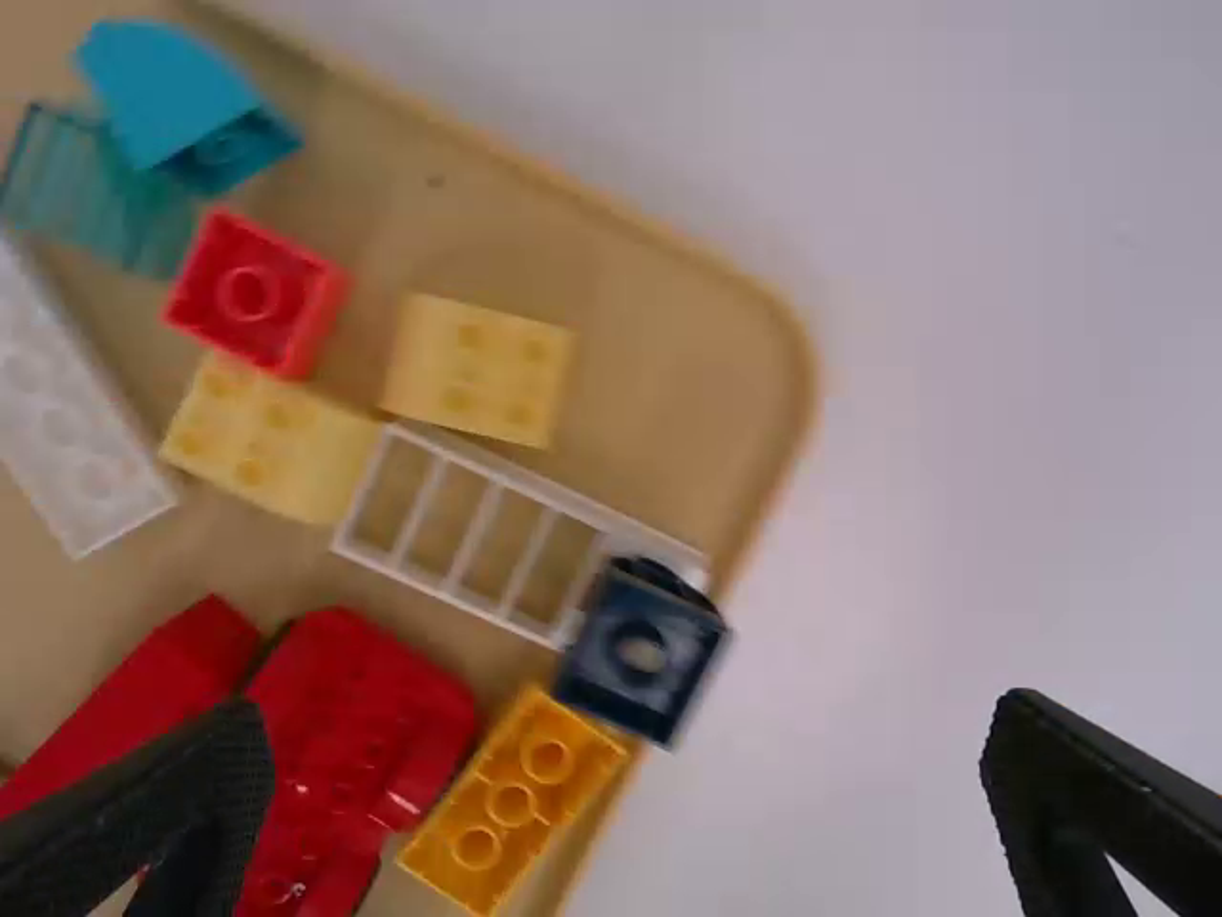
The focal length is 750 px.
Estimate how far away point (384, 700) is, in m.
0.200
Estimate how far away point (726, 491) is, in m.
0.220
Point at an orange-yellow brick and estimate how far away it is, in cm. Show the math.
Position in the image: (510, 799)
Edges: (466, 769), (558, 838)
Apparent span = √((558 − 466)² + (838 − 769)²) = 115 px
Physical span ≈ 3.3 cm
Depth = focal length × physical span ÷ apparent span = 750 × 3.3 ÷ 115 = 21.5 cm
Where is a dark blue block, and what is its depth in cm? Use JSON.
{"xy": [642, 650], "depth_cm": 17.6}
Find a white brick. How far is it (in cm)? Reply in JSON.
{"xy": [73, 402], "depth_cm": 19.8}
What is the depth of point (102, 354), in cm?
20.7
